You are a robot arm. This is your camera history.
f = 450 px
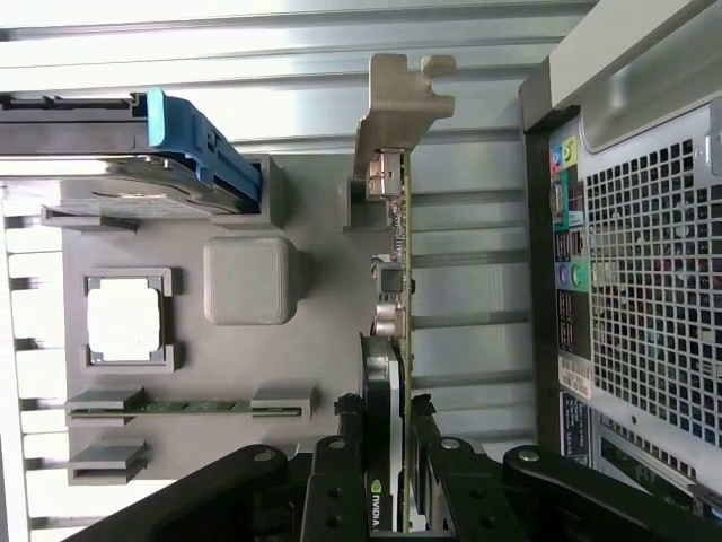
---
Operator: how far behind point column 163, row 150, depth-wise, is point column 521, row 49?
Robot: 15.3 cm.
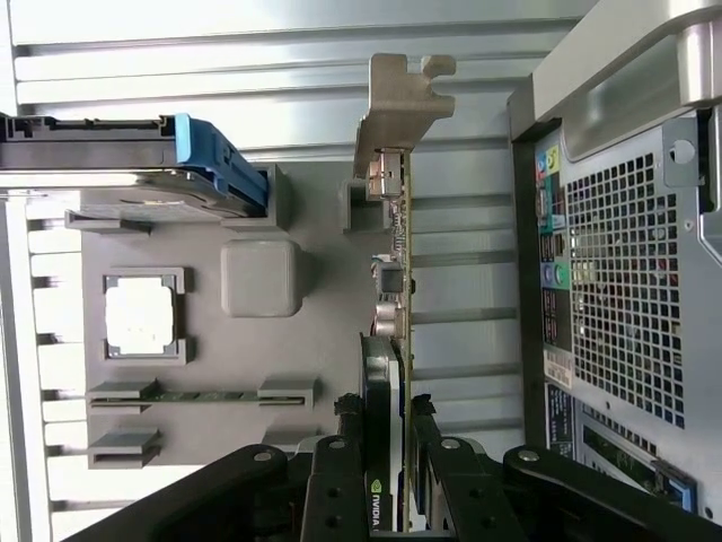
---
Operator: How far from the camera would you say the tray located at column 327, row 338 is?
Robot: 30.7 cm.
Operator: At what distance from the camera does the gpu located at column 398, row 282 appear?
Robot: 15.8 cm.
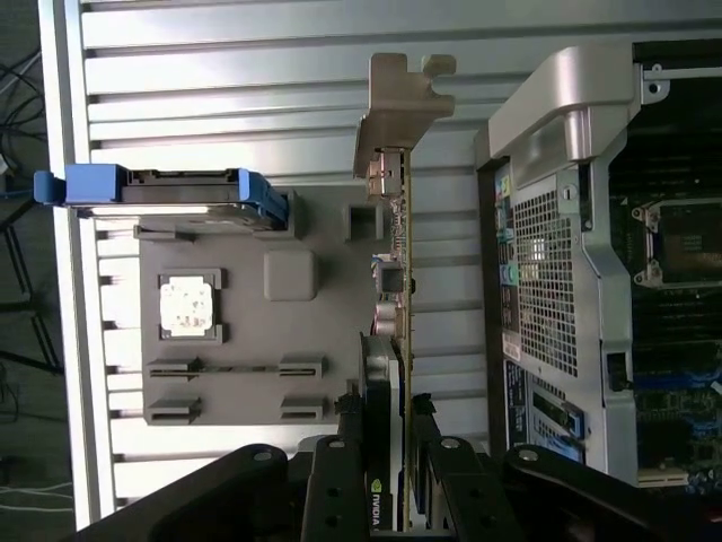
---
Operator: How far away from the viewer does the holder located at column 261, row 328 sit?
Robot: 38.7 cm.
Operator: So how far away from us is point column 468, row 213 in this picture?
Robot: 39.0 cm.
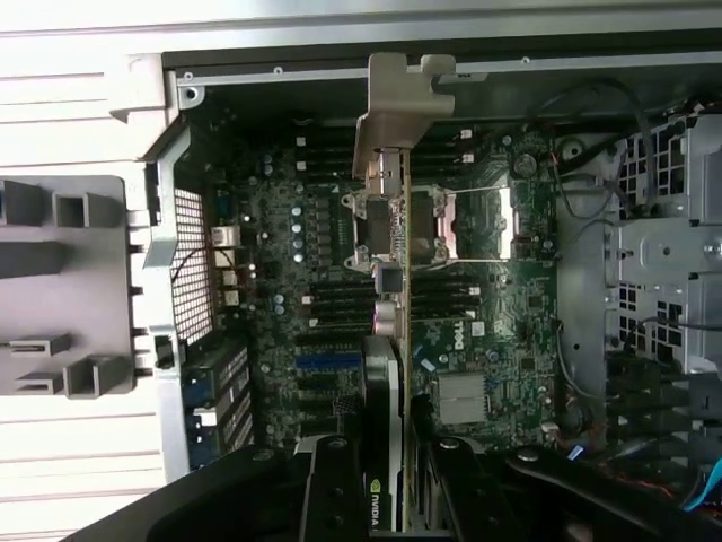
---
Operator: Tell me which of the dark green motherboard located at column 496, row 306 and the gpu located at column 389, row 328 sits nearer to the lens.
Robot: The gpu.
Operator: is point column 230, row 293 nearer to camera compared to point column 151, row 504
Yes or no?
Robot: No.
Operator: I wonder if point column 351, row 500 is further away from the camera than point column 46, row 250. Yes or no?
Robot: No.
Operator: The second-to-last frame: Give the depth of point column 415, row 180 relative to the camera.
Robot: 39.0 cm.
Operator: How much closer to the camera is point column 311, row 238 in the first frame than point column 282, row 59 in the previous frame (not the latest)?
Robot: 10.4 cm.
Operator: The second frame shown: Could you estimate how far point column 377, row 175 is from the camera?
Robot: 15.6 cm.
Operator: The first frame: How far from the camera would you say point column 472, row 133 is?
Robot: 28.5 cm.
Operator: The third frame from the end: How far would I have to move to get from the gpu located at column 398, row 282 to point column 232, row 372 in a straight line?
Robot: 19.0 cm.
